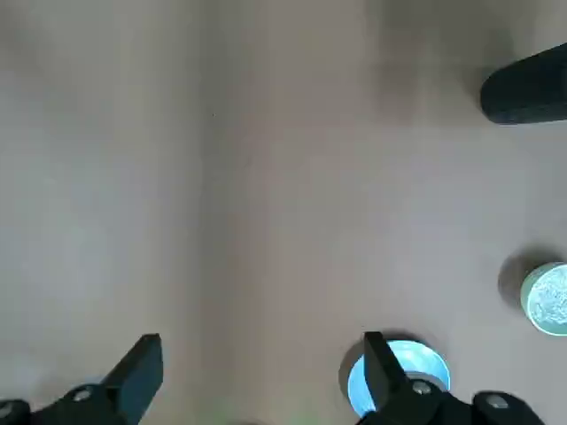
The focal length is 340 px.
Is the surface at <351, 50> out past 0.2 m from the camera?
Yep
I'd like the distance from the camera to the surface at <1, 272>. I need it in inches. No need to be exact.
26 in
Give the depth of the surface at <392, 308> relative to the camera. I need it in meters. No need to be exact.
0.65 m
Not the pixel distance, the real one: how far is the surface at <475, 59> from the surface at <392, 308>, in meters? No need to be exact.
0.46 m
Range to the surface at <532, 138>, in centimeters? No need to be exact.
58 cm
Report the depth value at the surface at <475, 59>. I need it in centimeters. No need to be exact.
56 cm
